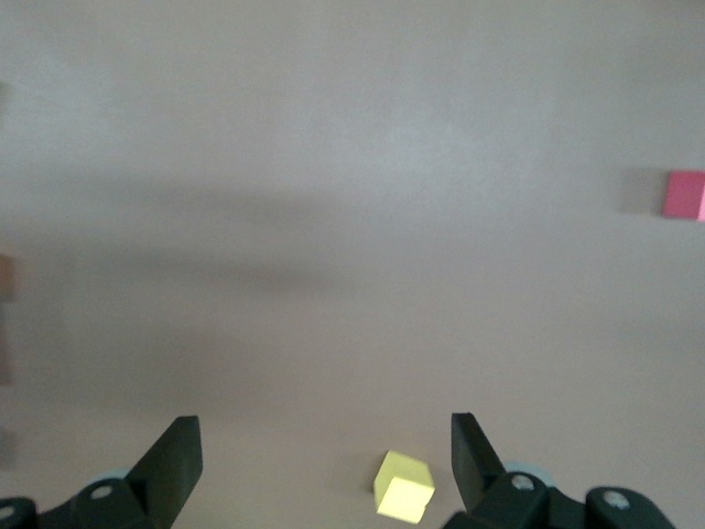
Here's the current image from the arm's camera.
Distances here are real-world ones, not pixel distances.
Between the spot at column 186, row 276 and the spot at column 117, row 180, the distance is 0.15 m.
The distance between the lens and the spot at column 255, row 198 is 0.55 m.
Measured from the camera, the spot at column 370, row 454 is 0.63 m away.
